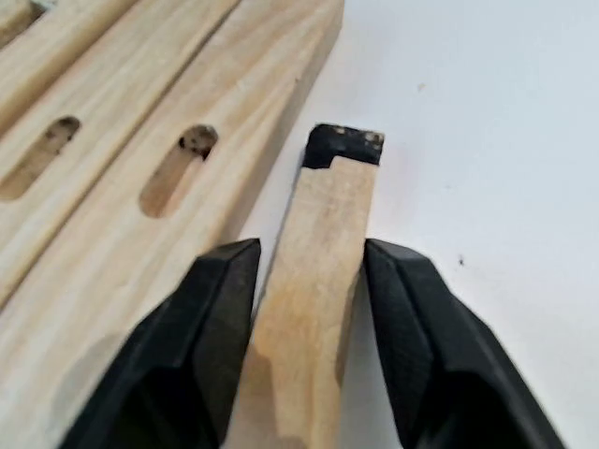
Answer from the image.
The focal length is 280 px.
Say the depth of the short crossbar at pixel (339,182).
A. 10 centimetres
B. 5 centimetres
A
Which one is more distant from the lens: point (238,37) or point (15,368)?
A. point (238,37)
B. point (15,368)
A
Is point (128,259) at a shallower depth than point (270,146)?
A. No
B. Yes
B
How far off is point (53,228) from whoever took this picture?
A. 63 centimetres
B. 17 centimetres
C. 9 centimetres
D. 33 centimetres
C
